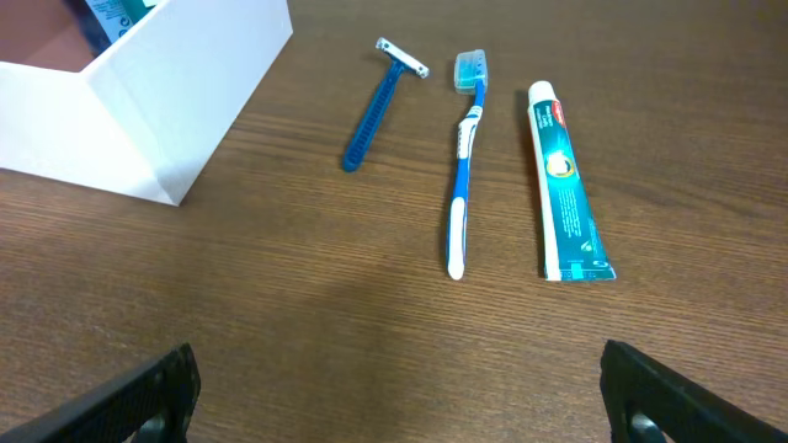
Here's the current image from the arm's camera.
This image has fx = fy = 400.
Estimate the sideways and vertical offset of the blue razor located at (403, 62) from the gripper's line of sight. I need it in cm.
right by 0.8 and up by 5.5
sideways + vertical offset from gripper axis to the blue-and-white toothbrush located at (472, 62)
I need it in cm.
right by 6.0 and up by 5.5
how much left or right till im lined up with the toothpaste tube located at (575, 257)
I need it in cm.
right by 9.7
I want to know how far the toothpaste tube located at (575, 257) is from the camera. I need it in cm.
21.0
How far should the end effector advance along its axis to be level with the blue razor located at (403, 62) (cm)?
24.8
What is the forward (approach-axis) distance from the jaw tips to the blue-and-white toothbrush located at (472, 62) (cm)?
25.0
